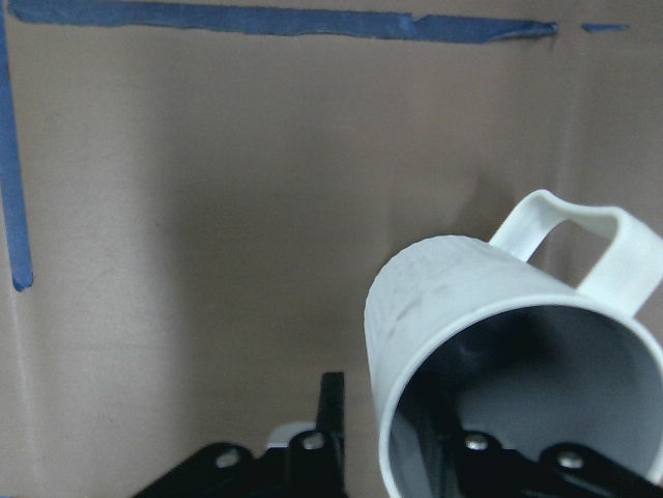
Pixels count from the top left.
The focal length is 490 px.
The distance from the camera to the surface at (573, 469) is 10.0cm.
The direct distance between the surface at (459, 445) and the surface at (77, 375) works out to 20.4cm.
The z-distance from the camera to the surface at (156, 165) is 21.3cm.
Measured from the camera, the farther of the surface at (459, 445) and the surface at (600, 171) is the surface at (600, 171).
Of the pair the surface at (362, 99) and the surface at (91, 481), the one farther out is the surface at (91, 481).
